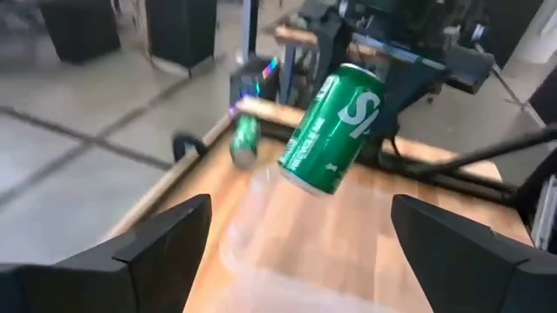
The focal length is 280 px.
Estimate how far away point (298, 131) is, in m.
0.27
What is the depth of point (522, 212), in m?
0.65
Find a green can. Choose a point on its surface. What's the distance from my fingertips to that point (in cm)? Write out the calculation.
Where the fingertips would meet: pixel (306, 208), depth ~ 11.0 cm
Green can: pixel (325, 143), depth ~ 25.0 cm
Ahead = object depth - fingertip depth = 25.0 - 11.0 = 14.0 cm
Right of the fingertips ~ 3.0 cm
Down from the fingertips ~ -3.3 cm
Distance = sqrt(ahead**2 + right**2 + down**2) = sqrt(14.0**2 + 3.0**2 + (-3.3)**2) = 14.7 cm
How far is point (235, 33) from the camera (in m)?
4.35
